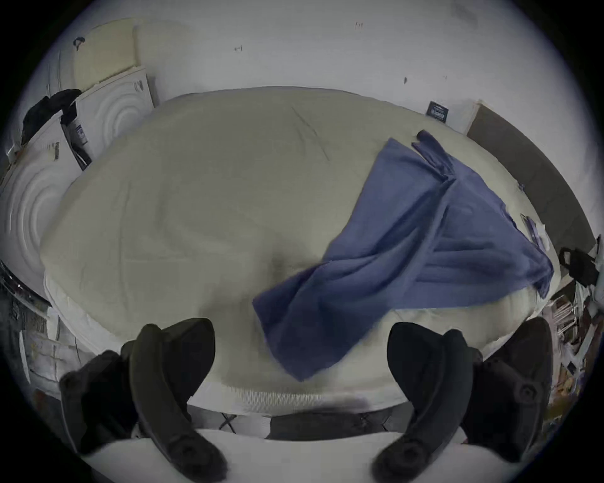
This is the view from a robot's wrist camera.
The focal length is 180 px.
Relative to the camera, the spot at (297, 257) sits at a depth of 163 millimetres.
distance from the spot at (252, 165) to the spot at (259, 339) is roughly 218 millimetres
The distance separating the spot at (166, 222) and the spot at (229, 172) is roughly 108 millimetres.
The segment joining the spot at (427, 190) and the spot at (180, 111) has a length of 819 millimetres.
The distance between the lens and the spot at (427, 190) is 229 millimetres.
